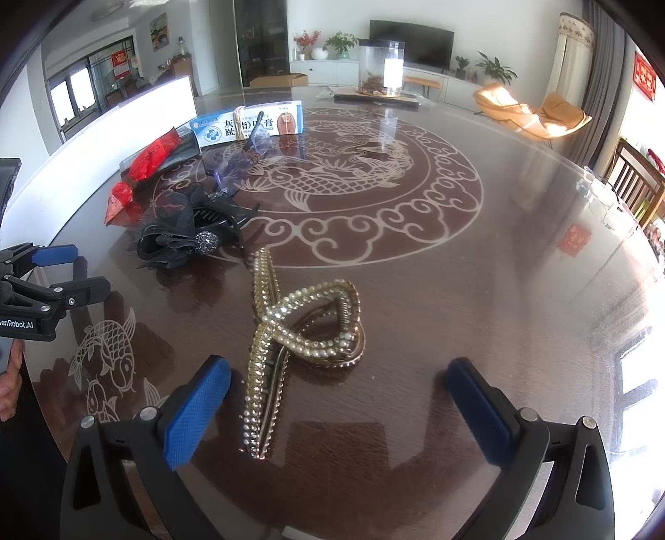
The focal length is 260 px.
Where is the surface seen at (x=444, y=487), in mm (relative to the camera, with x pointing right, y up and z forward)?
(47, -90, 79)

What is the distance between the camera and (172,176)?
22.9 centimetres

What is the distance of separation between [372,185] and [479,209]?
0.309 feet

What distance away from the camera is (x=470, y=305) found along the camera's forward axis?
134 millimetres

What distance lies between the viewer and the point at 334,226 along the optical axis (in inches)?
6.70

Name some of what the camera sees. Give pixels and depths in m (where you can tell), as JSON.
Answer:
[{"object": "clear jar", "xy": [381, 69]}, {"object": "TV", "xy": [412, 44]}, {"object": "orange chair", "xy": [532, 112]}, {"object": "gold hair clip", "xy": [291, 332], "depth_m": 0.098}]

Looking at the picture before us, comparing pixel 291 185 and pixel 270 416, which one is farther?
pixel 291 185

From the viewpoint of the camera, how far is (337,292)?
10.3cm

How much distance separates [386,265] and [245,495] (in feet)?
0.472

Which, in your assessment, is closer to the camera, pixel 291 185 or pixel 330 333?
pixel 330 333

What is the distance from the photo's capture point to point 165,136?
19.2 centimetres

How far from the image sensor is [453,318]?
0.130 meters

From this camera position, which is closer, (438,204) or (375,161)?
(438,204)

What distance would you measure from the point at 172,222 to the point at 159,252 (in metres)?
0.021

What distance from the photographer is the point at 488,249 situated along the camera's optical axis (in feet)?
0.526

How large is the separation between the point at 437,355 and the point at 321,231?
0.346ft

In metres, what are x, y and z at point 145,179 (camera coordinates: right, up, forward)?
(-0.213, 0.117, 0.207)

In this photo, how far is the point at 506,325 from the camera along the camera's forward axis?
12.5cm
